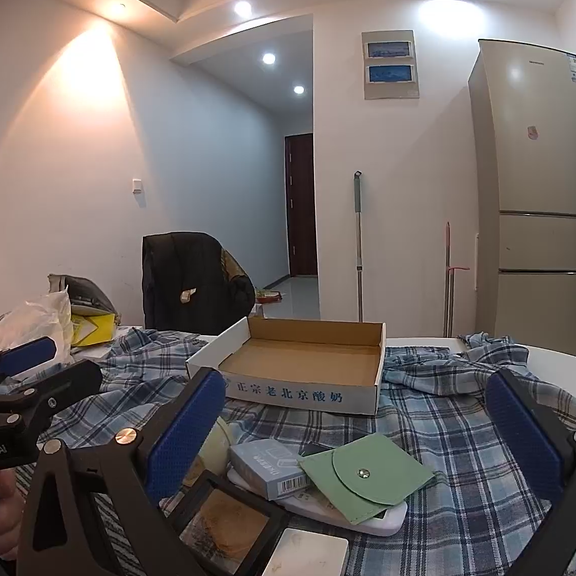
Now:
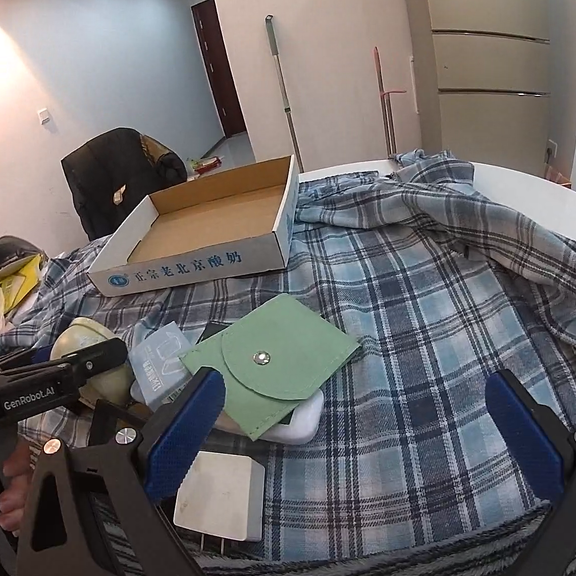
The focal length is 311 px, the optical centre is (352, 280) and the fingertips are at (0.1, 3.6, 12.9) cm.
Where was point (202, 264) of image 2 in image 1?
[306, 395]
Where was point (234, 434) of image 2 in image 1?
[324, 523]
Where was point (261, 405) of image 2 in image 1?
[361, 504]
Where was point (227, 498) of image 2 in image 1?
[323, 565]
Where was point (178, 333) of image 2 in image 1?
[281, 444]
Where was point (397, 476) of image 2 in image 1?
[456, 563]
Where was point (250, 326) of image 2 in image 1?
[355, 451]
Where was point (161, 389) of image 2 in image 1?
[278, 475]
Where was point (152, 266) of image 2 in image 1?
[257, 382]
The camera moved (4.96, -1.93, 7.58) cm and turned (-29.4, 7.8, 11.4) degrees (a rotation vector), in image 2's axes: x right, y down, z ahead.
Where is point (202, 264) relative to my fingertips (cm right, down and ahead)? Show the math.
In image 1: (306, 395)
Lens distortion: too large to triangulate
Estimated depth ≈ 25.7 cm
Right of the camera ≈ -13.6 cm
Down from the camera ≈ -1.5 cm
Offset = (right, down, depth) − fingertips = (-13.6, -1.5, 25.7) − (0.1, 3.6, 12.9) = (-13.7, -5.1, 12.8) cm
Would the fingertips close on that exact spot? no
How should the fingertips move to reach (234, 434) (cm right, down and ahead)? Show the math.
In image 1: (324, 523)
Lens distortion: too large to triangulate
Estimated depth ≈ 16.9 cm
Right of the camera ≈ -7.5 cm
Down from the camera ≈ 9.7 cm
Offset = (right, down, depth) − fingertips = (-7.5, 9.7, 16.9) − (0.1, 3.6, 12.9) = (-7.6, 6.1, 4.0) cm
Would the fingertips close on that exact spot? no
